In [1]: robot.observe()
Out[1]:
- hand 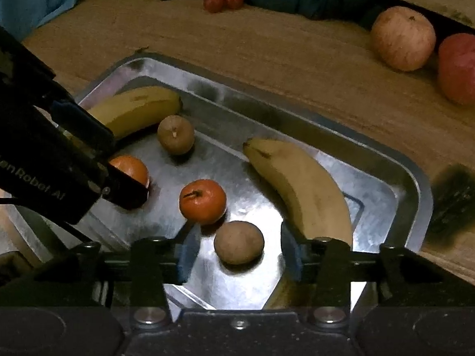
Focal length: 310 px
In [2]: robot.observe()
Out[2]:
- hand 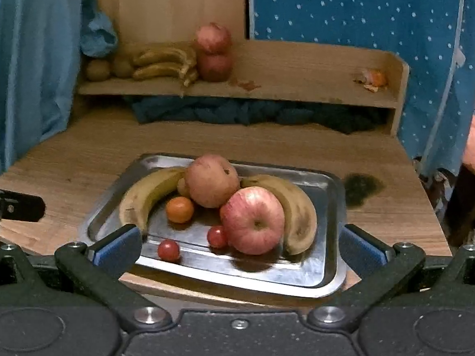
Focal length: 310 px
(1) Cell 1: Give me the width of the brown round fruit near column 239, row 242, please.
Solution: Just about 1.1 inches.
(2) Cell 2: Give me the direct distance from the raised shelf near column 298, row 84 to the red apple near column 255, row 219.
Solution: 13.6 inches
